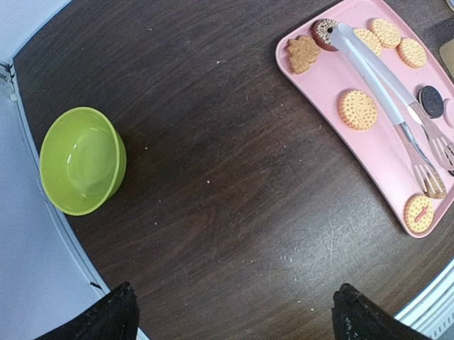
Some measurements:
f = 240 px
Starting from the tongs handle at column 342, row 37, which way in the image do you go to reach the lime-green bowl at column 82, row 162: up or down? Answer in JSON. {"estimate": "down"}
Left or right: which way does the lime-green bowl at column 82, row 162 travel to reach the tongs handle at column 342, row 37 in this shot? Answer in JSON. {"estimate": "right"}
